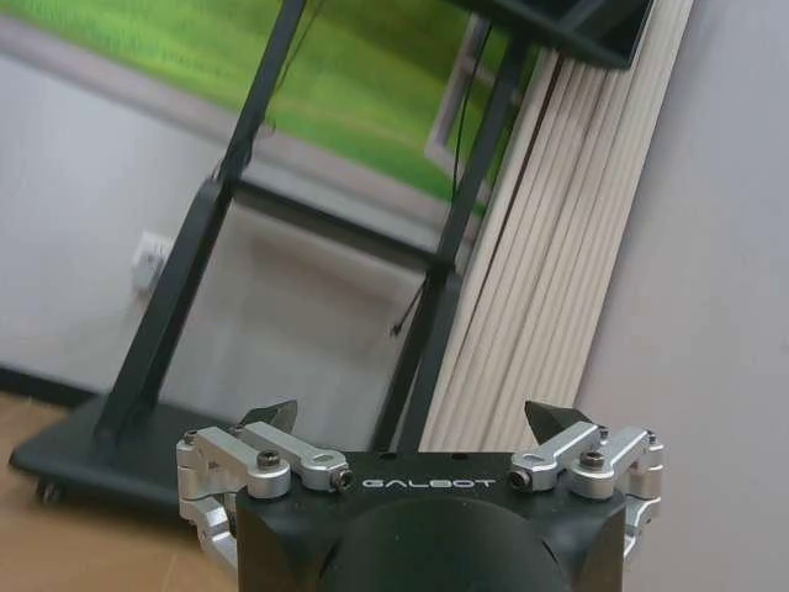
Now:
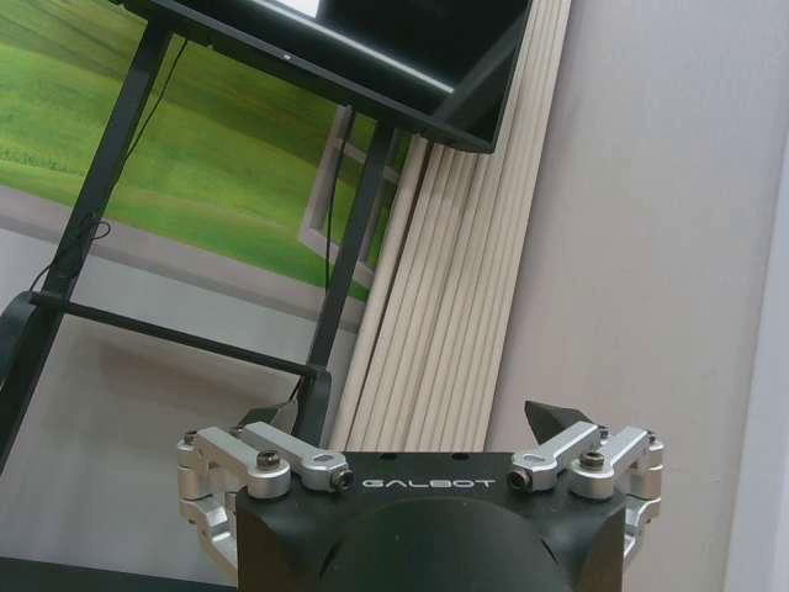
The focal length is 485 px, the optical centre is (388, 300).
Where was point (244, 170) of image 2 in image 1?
[379, 85]
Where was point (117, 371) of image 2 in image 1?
[265, 263]
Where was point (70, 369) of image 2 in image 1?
[228, 257]
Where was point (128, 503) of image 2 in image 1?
[271, 378]
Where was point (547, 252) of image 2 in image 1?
[669, 176]
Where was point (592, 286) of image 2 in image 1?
[719, 206]
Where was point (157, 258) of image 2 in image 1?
[301, 163]
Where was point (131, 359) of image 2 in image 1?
[276, 253]
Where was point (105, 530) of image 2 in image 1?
[252, 398]
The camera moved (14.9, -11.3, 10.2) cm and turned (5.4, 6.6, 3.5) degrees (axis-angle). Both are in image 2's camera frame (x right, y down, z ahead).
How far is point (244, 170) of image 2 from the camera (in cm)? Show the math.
Same point in image 1: (379, 85)
Lens distortion: small
Corrected for the turn = (379, 85) rotated by (-5.4, -6.6, -3.5) degrees = (313, 138)
Disparity in x = 313 - 244 = 69 px
Pixels from centre = 313 - 388 = -75 px
Depth = (focal length · move right - pixels from centre · move ahead) / disparity = (485 · 14.9 - (-75) · 10.2) / 69 = (7226.5 - (-765)) / 69 = 7991.5 / 69 = 115.8 cm
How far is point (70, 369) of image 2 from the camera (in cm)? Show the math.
Same point in image 1: (228, 257)
Lens distortion: small
Corrected for the turn = (228, 257) rotated by (-5.4, -6.6, -3.5) degrees = (163, 314)
Disparity in x = 163 - 70 = 93 px
Pixels from centre = 163 - 388 = -225 px
Depth = (focal length · move right - pixels from centre · move ahead) / disparity = (485 · 14.9 - (-225) · 10.2) / 93 = (7226.5 - (-2295)) / 93 = 9521.5 / 93 = 102.4 cm
